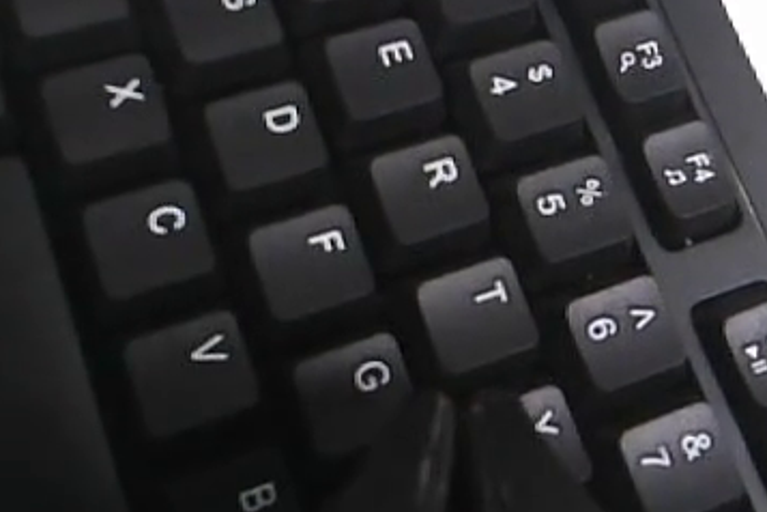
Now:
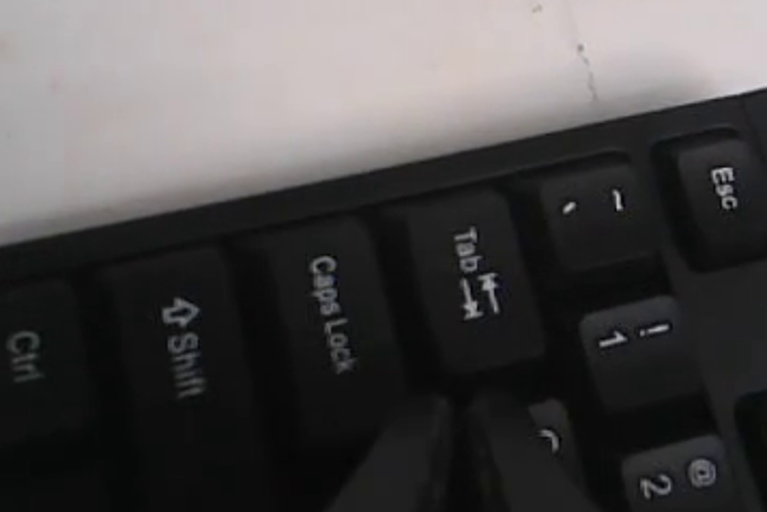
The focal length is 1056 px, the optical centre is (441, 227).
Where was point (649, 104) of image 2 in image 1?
out of view
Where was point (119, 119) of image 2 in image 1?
out of view
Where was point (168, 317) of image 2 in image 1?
out of view
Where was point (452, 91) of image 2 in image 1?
out of view
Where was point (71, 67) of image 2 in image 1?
out of view
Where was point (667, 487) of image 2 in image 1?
out of view
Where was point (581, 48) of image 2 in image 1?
out of view
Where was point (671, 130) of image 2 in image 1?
out of view
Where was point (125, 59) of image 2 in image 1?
out of view
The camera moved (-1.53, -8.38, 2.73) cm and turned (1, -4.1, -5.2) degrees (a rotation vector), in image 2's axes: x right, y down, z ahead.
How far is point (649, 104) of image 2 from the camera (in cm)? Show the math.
Match in image 1: out of view, so can't triangulate
Depth by eye ≈ 17.4 cm
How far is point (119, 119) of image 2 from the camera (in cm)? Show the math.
Match in image 1: out of view, so can't triangulate
Depth by eye ≈ 15.8 cm
